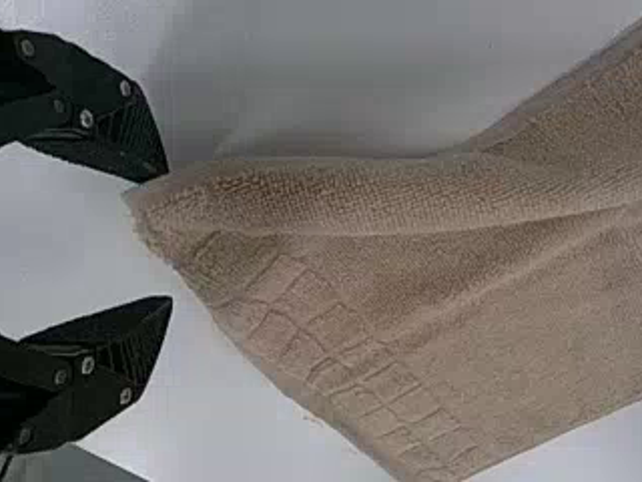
How far apart, point to point, are the surface at [596, 326] and the surface at [21, 193]? [metres] Just the number.
0.326

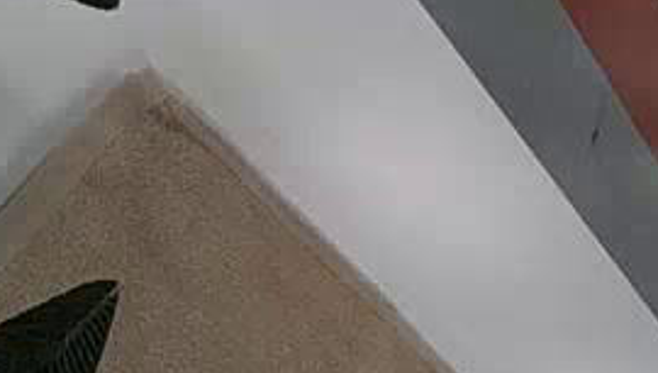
How far apart, point to point, are the surface at [410, 62] and the surface at [120, 137]? [metres] Just the number.
0.208

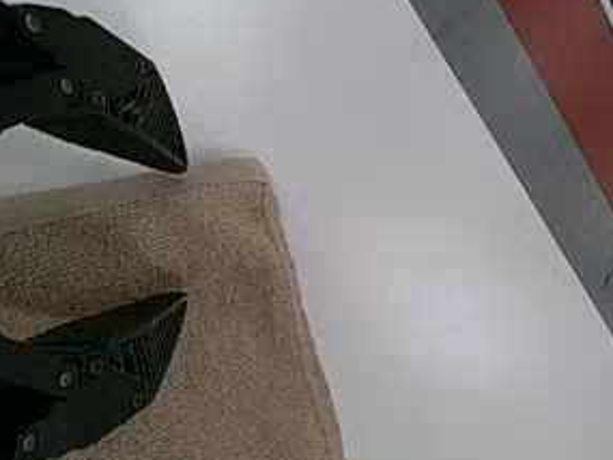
How far apart, point to point, are the surface at [332, 280] and the surface at [553, 37]? [metres] Just the number.
2.171

